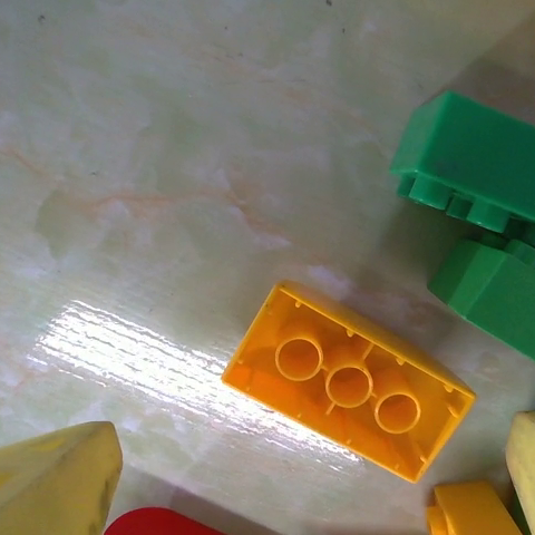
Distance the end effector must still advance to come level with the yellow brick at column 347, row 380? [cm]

2.8 centimeters

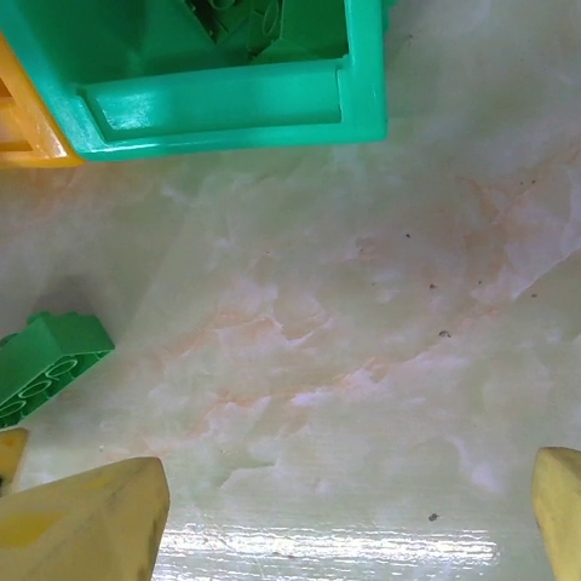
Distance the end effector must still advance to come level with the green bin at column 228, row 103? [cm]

10.7 centimeters

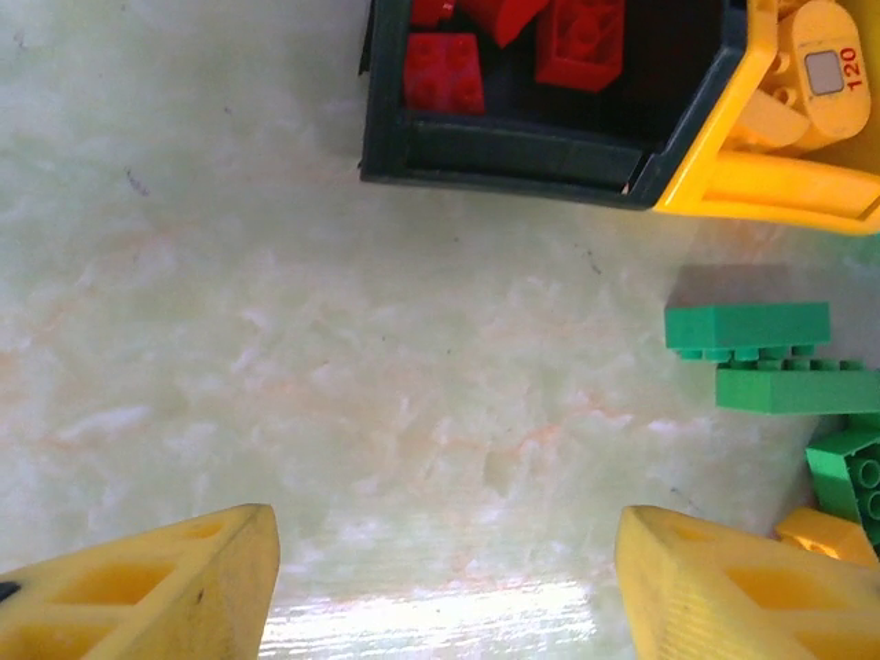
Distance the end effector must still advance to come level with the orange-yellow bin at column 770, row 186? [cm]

15.8 centimeters

